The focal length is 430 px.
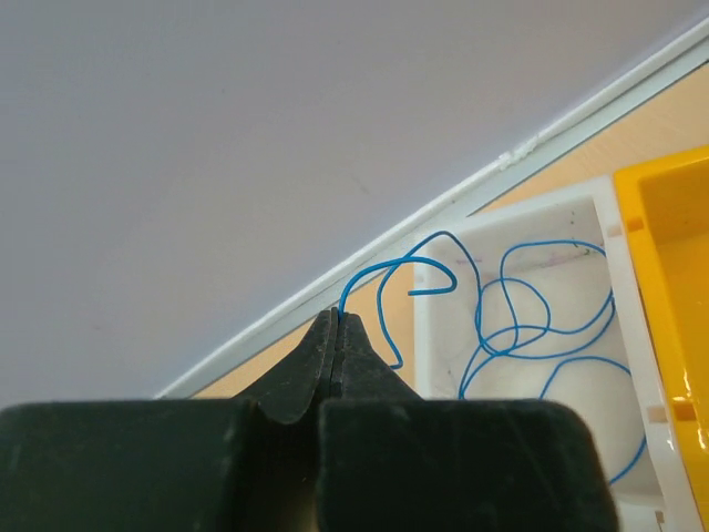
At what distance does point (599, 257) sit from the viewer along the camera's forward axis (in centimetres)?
28.0

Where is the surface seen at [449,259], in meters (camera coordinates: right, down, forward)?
(0.063, -0.009, 0.298)

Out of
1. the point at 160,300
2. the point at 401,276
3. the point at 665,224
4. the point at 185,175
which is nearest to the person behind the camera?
the point at 665,224

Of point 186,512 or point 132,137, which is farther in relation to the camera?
point 132,137

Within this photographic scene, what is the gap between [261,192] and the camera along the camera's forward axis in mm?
345

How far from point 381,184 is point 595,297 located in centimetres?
18.6

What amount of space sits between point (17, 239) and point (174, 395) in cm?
29.4

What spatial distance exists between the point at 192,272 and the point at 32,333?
168mm

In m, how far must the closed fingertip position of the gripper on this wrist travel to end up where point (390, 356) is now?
0.223

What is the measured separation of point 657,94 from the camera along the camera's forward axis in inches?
12.54

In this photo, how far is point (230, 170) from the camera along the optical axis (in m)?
0.320

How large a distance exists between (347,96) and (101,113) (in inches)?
6.09

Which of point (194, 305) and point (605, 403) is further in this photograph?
point (194, 305)

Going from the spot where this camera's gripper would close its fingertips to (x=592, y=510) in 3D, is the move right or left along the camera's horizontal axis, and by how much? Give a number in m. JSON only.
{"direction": "right", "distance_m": 0.022}

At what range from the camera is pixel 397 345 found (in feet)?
1.192

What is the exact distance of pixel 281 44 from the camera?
257mm

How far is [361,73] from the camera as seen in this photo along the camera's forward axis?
0.935 ft

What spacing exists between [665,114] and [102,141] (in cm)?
38.0

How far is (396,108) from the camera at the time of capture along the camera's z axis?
0.313 m

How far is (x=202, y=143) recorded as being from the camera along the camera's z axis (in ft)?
0.970

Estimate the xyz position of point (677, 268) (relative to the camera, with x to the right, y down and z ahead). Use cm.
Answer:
(19.1, -0.2, 25.6)

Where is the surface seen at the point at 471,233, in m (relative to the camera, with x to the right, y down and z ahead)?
(0.071, -0.024, 0.270)

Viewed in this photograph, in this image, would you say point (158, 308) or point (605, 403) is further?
point (158, 308)

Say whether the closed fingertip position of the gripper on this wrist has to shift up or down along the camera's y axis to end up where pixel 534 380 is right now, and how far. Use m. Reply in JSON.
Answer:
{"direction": "down", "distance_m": 0.054}

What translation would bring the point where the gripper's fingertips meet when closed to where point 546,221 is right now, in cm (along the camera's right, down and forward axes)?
(11.7, -4.6, 10.4)

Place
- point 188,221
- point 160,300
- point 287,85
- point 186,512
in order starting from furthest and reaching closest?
point 160,300 > point 188,221 > point 287,85 > point 186,512

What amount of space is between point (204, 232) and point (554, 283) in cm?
27.4
